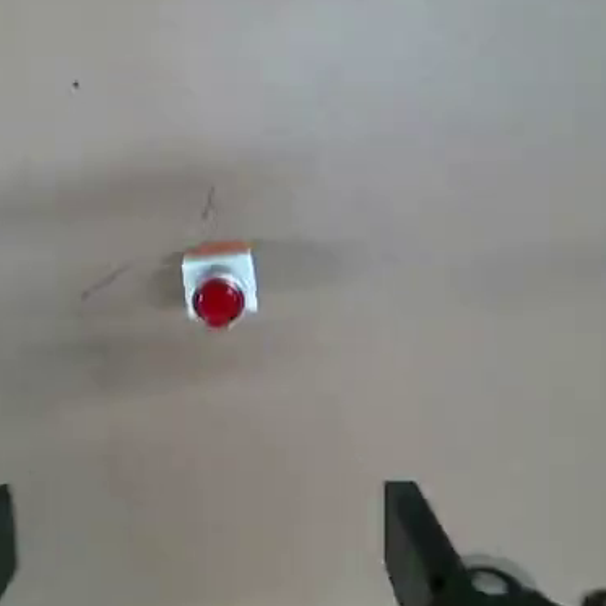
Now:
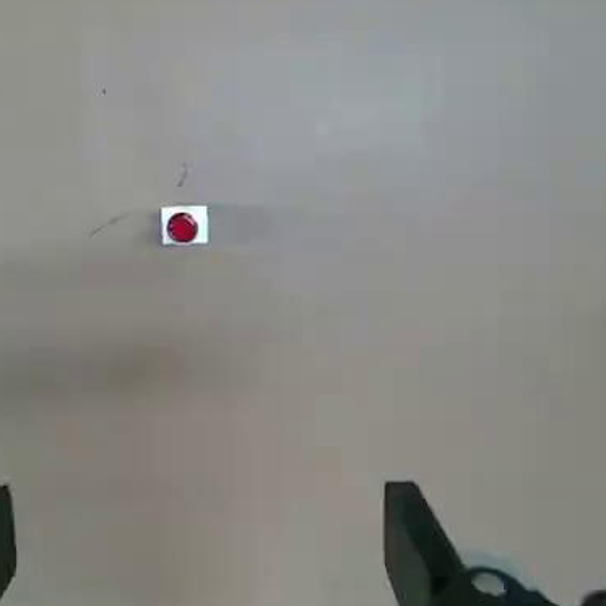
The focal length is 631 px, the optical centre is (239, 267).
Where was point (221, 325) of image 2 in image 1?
[283, 409]
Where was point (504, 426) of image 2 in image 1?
out of view
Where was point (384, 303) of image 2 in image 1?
[516, 358]
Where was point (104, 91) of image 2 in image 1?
[77, 86]
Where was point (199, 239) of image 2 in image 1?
[245, 313]
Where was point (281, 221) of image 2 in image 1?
[361, 256]
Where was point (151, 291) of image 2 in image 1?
[179, 371]
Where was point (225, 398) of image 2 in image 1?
[295, 504]
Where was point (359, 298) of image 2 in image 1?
[481, 354]
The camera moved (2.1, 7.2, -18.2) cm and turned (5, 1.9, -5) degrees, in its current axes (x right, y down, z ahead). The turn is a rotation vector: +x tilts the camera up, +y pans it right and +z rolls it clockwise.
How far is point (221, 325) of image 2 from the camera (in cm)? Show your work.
Match in image 1: (283, 409)
Lens distortion: small
Without the rotation = (283, 409) rotated by (-5, -1.9, 5) degrees = (248, 470)
Disparity in y = 470 - 325 = 145 px
Pixels from centre = 470 - 267 = 203 px
Depth = (focal length · move down - pixels from centre · move ahead) / disparity = (631 · 7.2 - 203 · (-18.2)) / 145 = (4543.2 - (-3694.6)) / 145 = 8237.8 / 145 = 56.8 cm
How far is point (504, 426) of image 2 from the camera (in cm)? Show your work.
Match in image 1: out of view, so can't triangulate
Depth ≈ 58.9 cm
